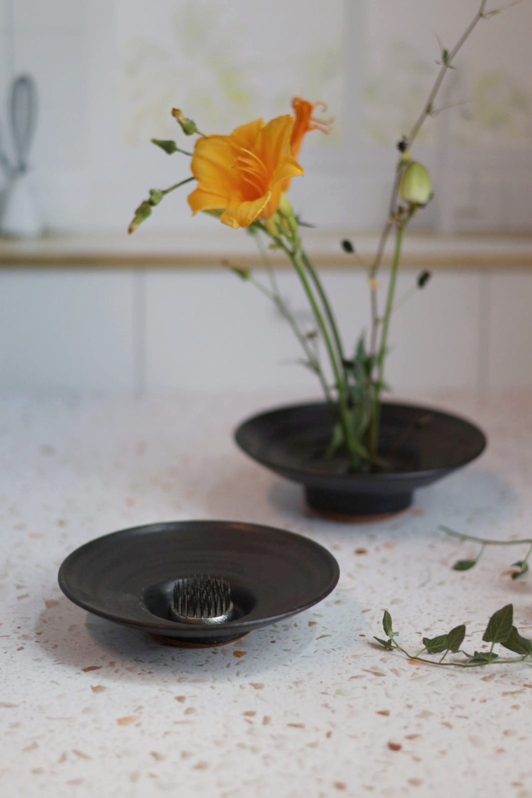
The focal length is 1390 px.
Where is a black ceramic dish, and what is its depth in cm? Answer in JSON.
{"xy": [197, 550], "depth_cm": 84.9}
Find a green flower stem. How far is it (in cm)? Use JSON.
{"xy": [382, 345], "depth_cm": 96.9}
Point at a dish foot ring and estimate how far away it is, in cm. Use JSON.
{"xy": [356, 503], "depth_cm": 96.2}
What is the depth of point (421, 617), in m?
0.812
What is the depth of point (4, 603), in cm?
83.3
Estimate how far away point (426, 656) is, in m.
0.768
